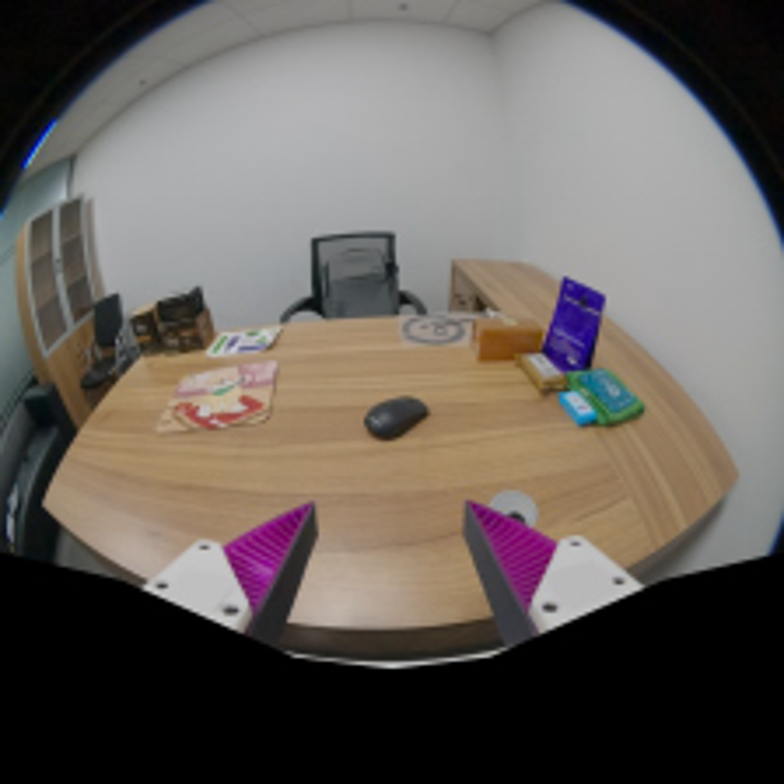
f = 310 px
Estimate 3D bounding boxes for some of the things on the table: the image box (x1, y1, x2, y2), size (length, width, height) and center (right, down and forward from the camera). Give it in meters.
1. black computer mouse: [364, 396, 430, 441]; [0.098, 0.052, 0.032]; [0.007, 0.041, 0.481] m

